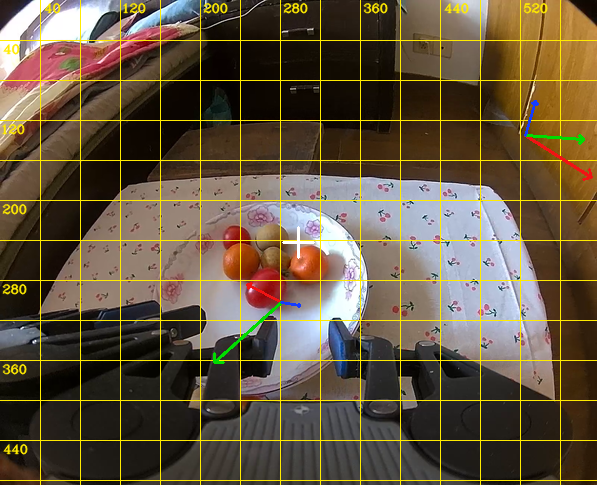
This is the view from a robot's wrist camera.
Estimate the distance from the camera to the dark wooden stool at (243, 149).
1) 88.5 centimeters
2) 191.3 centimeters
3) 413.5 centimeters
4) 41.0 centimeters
4
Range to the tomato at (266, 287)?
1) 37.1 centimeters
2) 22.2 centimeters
2
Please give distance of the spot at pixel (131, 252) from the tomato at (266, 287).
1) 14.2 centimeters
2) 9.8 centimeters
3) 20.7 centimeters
3
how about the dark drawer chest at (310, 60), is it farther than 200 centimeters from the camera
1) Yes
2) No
2
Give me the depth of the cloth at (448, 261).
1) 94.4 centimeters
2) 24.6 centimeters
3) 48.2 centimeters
2
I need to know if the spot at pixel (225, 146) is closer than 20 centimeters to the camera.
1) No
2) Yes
1
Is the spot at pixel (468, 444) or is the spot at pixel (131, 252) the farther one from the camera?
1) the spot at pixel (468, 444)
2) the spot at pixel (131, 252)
2
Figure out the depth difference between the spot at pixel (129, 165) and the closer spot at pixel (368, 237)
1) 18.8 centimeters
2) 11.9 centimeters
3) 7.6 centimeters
1
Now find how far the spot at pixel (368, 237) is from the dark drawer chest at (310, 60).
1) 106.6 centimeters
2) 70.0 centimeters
2
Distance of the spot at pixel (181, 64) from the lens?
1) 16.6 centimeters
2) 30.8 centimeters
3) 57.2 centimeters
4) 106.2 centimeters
3
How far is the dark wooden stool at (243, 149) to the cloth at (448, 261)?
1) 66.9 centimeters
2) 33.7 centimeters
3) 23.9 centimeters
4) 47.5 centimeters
2
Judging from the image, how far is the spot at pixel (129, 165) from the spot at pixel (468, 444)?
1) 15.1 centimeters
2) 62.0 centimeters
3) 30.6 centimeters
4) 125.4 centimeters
2
